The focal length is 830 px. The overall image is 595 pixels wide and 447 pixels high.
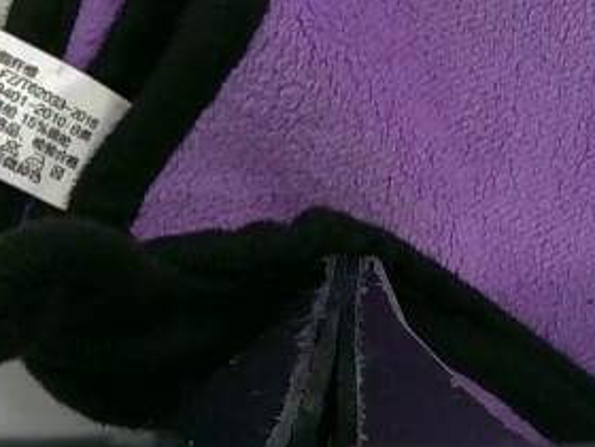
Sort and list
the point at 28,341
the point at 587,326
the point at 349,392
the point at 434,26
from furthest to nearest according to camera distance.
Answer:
the point at 587,326
the point at 434,26
the point at 28,341
the point at 349,392

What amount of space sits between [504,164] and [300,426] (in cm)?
9.5

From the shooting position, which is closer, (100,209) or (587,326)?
(100,209)

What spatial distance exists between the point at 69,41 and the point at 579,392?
11.2 centimetres

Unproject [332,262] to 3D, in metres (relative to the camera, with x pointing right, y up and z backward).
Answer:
(0.006, -0.006, -0.141)

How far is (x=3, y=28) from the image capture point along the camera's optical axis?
0.458 ft

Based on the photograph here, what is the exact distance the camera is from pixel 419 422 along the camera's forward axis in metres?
0.081

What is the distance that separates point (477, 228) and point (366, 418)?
0.085 meters

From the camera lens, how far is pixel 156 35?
5.44 inches

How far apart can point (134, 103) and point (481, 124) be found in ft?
0.217

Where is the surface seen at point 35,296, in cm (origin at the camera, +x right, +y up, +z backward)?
(-3.5, -0.9, -11.6)

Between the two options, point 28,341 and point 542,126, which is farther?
point 542,126

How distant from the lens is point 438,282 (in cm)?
15.2

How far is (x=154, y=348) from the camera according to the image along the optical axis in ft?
0.431

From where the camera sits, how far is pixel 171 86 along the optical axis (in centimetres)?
13.1

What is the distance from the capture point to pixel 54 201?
13.5 cm

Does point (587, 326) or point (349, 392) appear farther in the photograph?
point (587, 326)

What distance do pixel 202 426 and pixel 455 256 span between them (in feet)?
0.286

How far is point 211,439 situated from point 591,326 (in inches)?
4.66

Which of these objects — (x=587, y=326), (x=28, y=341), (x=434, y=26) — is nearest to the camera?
(x=28, y=341)

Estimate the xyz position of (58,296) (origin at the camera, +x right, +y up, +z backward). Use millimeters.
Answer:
(-32, -10, -120)

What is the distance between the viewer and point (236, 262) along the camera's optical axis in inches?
5.29

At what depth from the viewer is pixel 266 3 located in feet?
0.434
